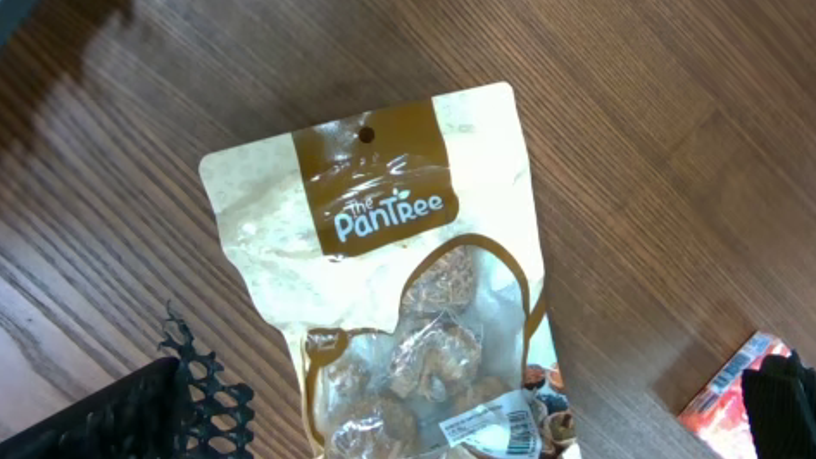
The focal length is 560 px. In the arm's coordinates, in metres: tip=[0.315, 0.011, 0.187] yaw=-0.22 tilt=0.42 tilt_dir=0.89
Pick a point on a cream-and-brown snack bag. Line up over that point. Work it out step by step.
Cream-and-brown snack bag: pixel (378, 276)
Spot straight below the gripper: (399, 232)
Gap right in the image: about -0.010 m
Gap up in the image: about -0.022 m
Image right, in the arm's axes = (cos(yaw), sin(yaw)) = (cos(-0.22), sin(-0.22)) = (0.976, -0.218)
Image up, in the arm's axes = (-sin(yaw), cos(yaw)) = (0.218, 0.976)
Move = gap right * image right + gap up * image up = -0.010 * (0.976, -0.218) + (-0.022) * (0.218, 0.976) = (-0.015, -0.019) m
Target = tip + move = (0.315, 0.011) + (-0.015, -0.019) = (0.300, -0.008) m
Distance to move = sqrt((-0.015)^2 + (-0.019)^2) = 0.024 m
Lined up to begin with (within 0.02 m)? 0.024 >= 0.02, so no
